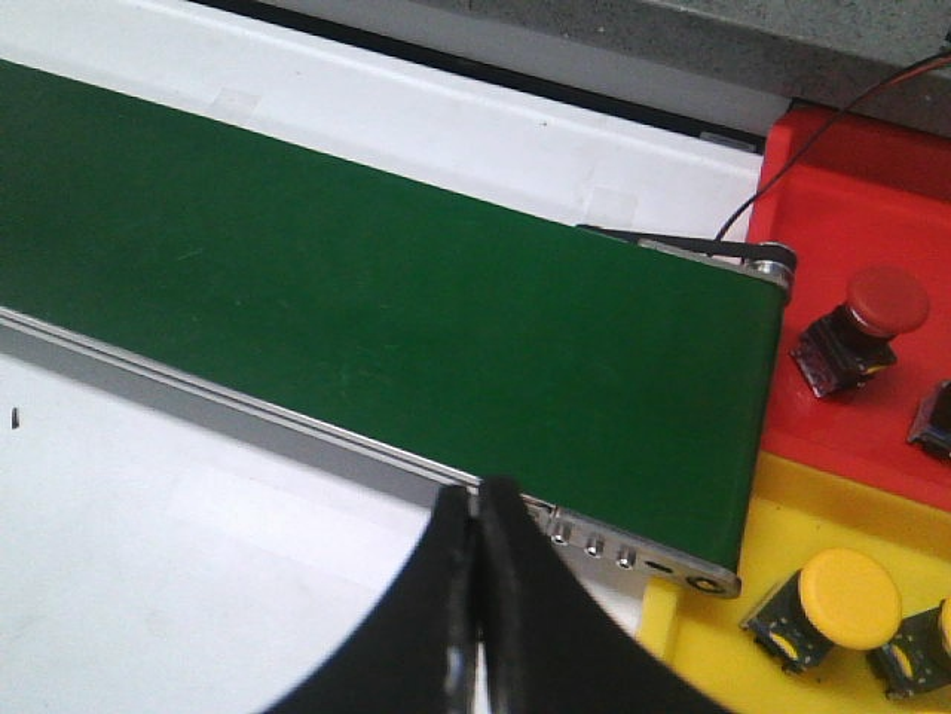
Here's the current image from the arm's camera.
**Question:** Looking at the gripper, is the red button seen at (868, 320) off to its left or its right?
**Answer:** With respect to the fingers, the red button seen at (868, 320) is located on the right.

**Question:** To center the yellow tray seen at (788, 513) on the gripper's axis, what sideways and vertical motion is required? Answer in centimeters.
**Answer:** The alignment correction needed for the yellow tray seen at (788, 513) in the gripper frame is 15.8 centimeters right and 14.5 centimeters down.

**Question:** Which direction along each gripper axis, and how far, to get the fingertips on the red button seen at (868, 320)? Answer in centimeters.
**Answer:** Using the gripper's own axes, the move from the fingertips to the red button seen at (868, 320) is 18.6 centimeters right, 4.4 centimeters down and 23.8 centimeters forward.

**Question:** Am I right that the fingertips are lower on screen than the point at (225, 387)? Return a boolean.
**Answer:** True.

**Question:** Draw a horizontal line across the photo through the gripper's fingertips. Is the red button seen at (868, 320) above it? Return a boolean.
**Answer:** True.

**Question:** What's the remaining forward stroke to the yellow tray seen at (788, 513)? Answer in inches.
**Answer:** Ignoring sideways offset, the yellow tray seen at (788, 513) is ahead of the fingertips along the approach axis by 8.9 inches.

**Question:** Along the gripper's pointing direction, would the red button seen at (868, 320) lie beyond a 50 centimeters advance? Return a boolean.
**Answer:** false

